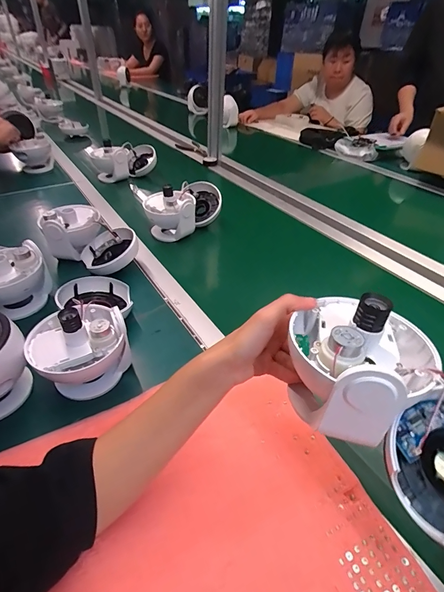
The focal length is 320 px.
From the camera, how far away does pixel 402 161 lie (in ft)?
4.171

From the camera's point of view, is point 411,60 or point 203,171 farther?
point 411,60

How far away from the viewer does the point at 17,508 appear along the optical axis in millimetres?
242

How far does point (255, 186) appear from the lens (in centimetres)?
101.9

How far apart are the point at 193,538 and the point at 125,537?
0.064 meters

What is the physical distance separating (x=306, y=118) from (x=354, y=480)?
1.701m

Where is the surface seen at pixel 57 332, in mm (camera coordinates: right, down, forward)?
(-221, 48, 435)

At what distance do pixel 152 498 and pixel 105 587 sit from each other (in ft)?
0.246

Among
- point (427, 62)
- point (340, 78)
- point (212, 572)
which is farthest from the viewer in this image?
point (340, 78)

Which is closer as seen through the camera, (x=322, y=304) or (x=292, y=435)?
(x=322, y=304)

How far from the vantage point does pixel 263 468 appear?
14.25 inches

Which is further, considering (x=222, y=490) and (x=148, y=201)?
(x=148, y=201)

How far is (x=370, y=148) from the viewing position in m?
1.213

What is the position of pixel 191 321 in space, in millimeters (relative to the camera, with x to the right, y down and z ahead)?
(-52, 44, 563)

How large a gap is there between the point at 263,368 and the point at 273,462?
11.5 cm

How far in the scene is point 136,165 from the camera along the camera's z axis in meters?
1.077

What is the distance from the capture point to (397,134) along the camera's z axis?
1339 millimetres

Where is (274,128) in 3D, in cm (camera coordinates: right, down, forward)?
(26.9, -85.4, 165.8)

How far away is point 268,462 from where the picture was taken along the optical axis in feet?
1.201

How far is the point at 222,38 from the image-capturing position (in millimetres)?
930

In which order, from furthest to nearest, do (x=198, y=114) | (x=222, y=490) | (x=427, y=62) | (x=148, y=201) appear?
(x=198, y=114) → (x=427, y=62) → (x=148, y=201) → (x=222, y=490)

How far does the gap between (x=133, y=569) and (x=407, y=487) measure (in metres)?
0.248

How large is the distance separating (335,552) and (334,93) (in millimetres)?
1935
